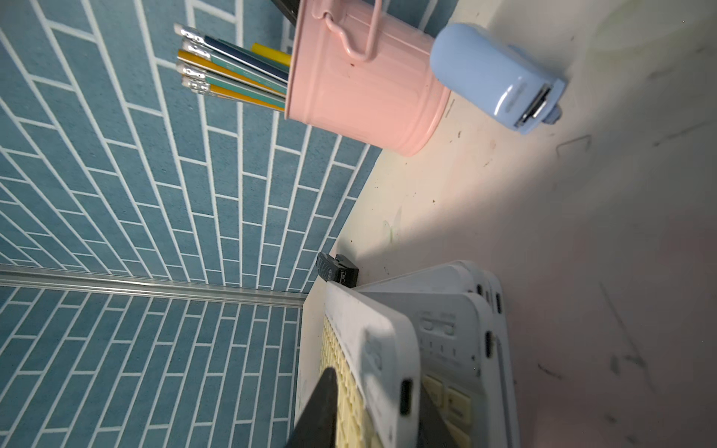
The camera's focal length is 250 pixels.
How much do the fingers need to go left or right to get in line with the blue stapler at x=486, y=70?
Probably 5.3cm right.
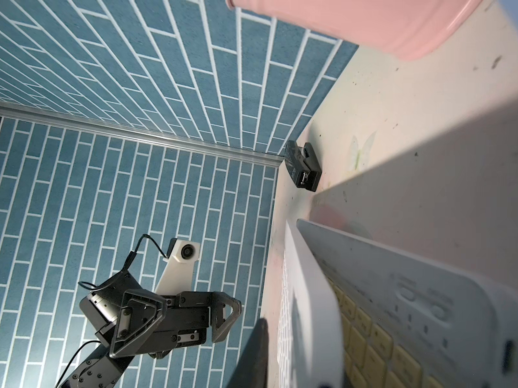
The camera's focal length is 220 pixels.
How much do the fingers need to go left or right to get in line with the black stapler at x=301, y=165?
Probably 2.4cm right.
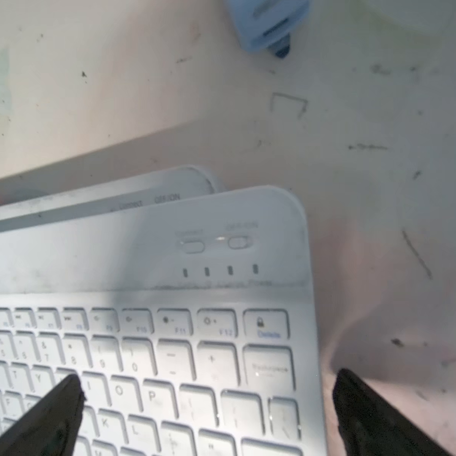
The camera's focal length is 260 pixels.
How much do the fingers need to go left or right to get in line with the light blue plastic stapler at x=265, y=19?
Probably 1.7cm right.
